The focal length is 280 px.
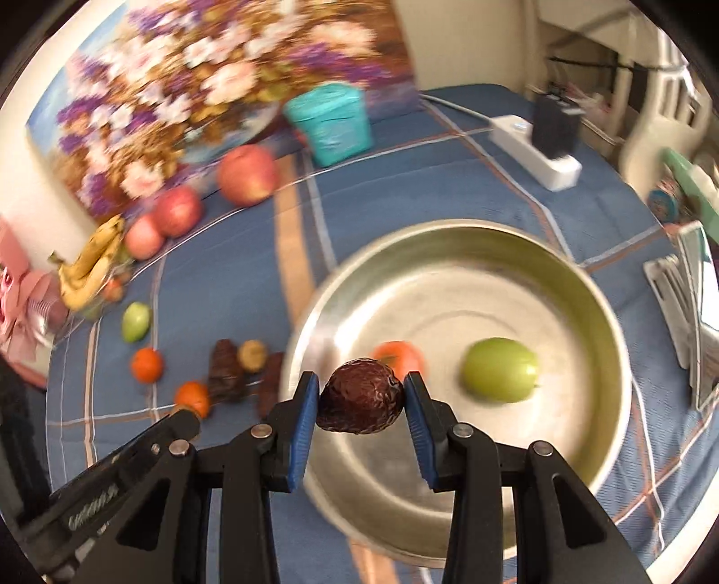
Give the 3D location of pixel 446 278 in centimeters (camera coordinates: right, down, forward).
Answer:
(6.9, -2.4, 20.7)

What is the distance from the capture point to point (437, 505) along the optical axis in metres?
0.143

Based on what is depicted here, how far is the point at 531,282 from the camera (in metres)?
0.181

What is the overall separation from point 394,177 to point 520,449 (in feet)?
0.880

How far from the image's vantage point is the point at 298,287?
23.6 centimetres

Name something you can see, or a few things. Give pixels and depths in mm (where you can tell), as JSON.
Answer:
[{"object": "plate", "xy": [584, 449]}, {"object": "dark wrinkled fruit", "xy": [359, 396], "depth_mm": 109}, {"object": "white power strip", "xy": [536, 152], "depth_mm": 211}, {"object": "tomato", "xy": [400, 354], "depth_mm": 165}, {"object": "green fruit", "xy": [500, 369], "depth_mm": 140}, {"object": "flower painting", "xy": [202, 99], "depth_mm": 246}]

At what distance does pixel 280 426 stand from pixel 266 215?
0.870 ft

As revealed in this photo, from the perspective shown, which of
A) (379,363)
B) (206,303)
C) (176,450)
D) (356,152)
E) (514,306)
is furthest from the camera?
(356,152)

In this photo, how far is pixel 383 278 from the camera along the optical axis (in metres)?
0.207

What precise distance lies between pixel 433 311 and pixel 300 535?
0.202 m

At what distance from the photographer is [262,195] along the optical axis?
294mm

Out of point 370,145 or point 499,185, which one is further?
point 370,145

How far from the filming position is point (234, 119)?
0.938ft

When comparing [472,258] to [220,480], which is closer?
[220,480]

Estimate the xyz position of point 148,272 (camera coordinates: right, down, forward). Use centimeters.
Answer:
(-31.7, -5.5, 32.7)

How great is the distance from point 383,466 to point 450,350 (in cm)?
9.5

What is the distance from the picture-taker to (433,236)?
0.196 m

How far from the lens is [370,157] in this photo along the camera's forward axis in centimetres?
29.5
